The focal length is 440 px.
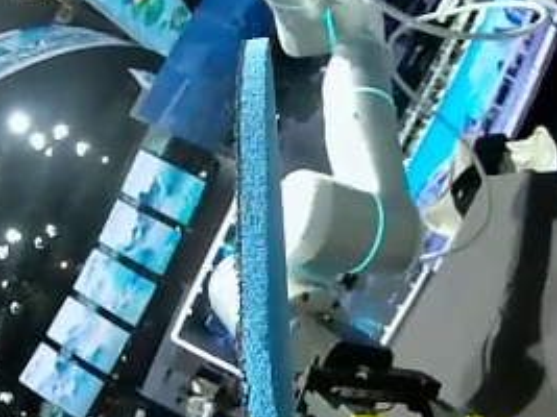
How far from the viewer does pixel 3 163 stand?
455.7cm

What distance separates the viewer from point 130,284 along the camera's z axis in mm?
6313

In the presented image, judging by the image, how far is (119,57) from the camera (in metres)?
5.655

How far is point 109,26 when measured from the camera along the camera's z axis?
5.205 metres

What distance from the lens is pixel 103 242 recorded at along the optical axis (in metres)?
6.350

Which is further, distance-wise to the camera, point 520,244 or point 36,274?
point 36,274

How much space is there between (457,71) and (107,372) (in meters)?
6.282

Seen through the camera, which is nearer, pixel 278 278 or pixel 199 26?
pixel 278 278

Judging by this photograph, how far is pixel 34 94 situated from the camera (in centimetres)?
457.1

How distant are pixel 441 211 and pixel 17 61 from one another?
166.62 inches

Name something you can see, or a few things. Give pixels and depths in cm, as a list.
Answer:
- insole (261, 317): 8.7 cm

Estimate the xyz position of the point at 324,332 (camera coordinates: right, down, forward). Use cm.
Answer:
(3.5, 9.6, 33.2)

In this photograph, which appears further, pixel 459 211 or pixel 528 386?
pixel 459 211

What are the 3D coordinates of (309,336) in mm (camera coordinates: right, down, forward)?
(24, 101, 339)

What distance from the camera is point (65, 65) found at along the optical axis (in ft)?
15.774

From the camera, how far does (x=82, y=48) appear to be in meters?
4.788

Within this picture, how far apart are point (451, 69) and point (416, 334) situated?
72.37 inches

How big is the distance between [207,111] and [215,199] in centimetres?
404.9
